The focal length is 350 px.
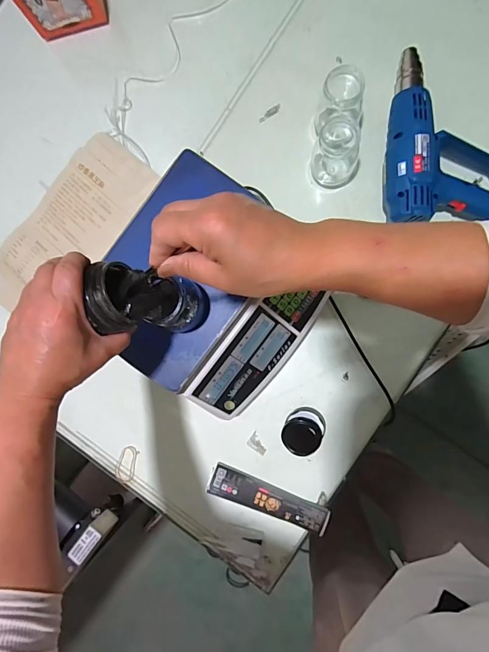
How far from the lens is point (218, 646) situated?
1.154 m

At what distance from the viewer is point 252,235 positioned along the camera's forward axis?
0.216 m

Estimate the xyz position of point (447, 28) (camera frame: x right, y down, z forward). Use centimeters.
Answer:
(31.9, -46.7, 55.5)

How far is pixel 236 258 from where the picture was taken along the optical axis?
0.220 m

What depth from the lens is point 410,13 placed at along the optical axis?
22.21 inches

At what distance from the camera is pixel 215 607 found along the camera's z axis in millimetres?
1154

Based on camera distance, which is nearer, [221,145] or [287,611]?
[221,145]

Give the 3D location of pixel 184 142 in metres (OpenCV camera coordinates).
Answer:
(-0.100, -0.307, 0.592)

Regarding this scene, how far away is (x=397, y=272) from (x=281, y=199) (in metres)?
0.407

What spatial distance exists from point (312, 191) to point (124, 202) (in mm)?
304

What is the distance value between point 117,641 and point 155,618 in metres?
0.135

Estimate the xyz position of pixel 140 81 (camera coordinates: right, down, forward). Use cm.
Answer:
(-17.9, -42.2, 61.0)

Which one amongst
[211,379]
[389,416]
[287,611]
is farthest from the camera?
[287,611]

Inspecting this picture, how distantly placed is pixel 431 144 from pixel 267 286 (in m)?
0.408

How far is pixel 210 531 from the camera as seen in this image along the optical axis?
554 millimetres

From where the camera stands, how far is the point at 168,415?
57.0 cm

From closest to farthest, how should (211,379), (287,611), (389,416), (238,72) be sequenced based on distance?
(211,379)
(389,416)
(238,72)
(287,611)

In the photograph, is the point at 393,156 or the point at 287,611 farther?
the point at 287,611

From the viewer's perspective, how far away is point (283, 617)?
1134mm

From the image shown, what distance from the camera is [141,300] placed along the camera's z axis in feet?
1.108

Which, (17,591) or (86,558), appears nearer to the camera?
(17,591)

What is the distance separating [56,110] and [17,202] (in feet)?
0.595

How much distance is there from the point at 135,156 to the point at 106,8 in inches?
11.37
